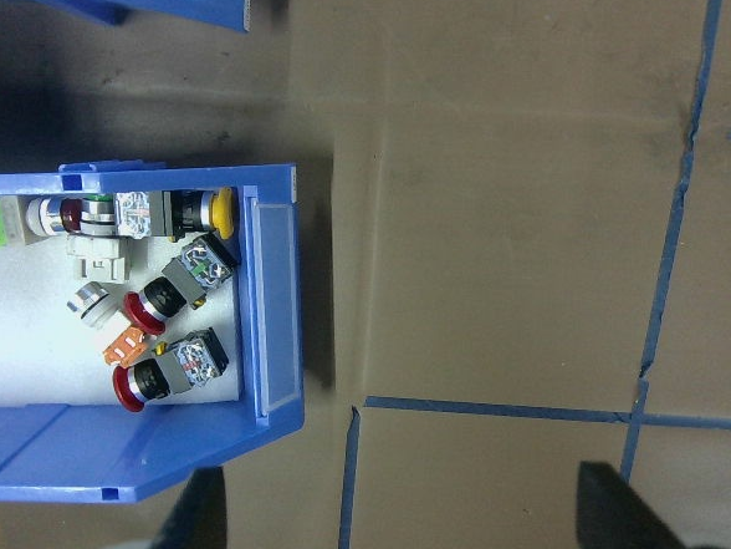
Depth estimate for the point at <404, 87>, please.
43 cm
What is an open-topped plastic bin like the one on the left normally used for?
Storing and sorting small parts
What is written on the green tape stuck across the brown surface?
The tape is blue, with no visible writing
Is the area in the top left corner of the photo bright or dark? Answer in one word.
Dark
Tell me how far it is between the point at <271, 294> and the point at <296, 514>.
23 cm
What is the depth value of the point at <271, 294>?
39 cm
